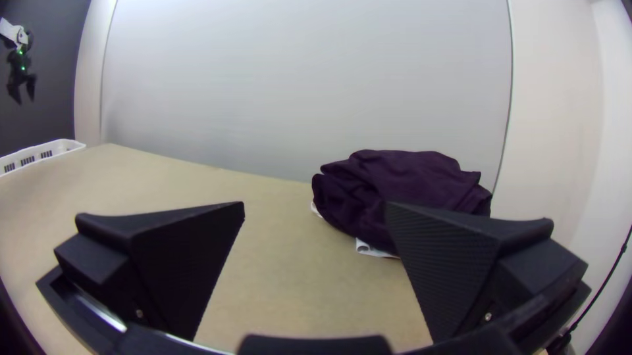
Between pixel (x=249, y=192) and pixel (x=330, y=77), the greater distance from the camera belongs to pixel (x=330, y=77).
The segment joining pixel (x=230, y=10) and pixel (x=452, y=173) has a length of 0.786 meters.
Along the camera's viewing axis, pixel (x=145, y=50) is 0.689 meters out.
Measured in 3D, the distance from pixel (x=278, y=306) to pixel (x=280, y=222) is 0.183 meters.
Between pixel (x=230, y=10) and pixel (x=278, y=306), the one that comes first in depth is pixel (x=278, y=306).
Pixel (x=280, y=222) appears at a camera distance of 0.375 meters.
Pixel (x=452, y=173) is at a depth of 0.327 meters.
